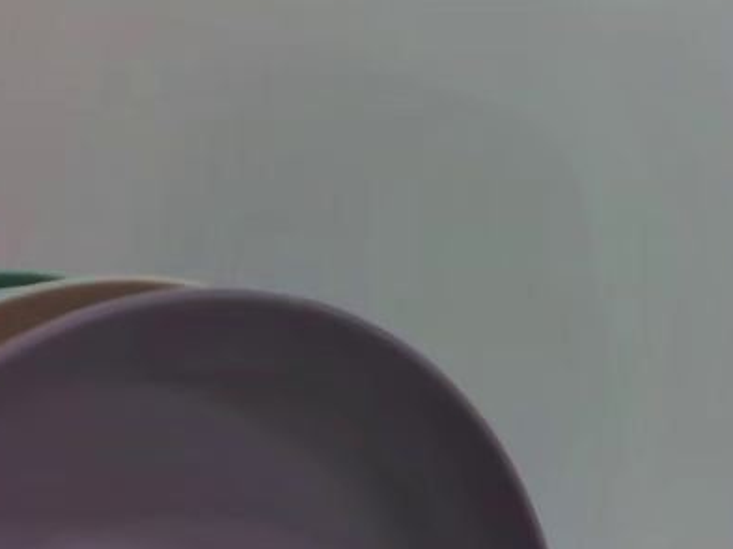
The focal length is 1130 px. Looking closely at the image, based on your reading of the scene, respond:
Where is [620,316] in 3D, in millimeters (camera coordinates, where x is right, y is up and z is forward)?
(102, -17, 452)

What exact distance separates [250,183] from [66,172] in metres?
0.065

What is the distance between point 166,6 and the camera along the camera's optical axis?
0.422 meters

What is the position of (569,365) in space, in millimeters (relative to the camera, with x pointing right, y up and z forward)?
(80, -36, 444)

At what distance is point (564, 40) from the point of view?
0.459 m

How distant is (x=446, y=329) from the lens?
434 millimetres

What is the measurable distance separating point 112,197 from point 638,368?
0.213 metres

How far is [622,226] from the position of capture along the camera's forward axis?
1.496 feet

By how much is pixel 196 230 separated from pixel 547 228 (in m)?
0.137

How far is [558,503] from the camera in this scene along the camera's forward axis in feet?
1.433

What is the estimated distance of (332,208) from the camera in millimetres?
430

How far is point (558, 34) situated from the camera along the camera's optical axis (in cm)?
45.9

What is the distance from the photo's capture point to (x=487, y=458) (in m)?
0.265

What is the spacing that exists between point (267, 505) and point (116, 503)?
0.034 meters

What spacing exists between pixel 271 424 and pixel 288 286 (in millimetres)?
175

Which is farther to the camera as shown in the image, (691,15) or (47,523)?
(691,15)

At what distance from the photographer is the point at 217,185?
42.1 cm

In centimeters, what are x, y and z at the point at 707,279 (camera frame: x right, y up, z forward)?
(14.0, -0.2, 46.2)

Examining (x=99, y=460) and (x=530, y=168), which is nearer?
(x=99, y=460)

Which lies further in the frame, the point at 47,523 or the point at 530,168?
the point at 530,168

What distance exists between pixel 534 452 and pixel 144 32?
21.5cm
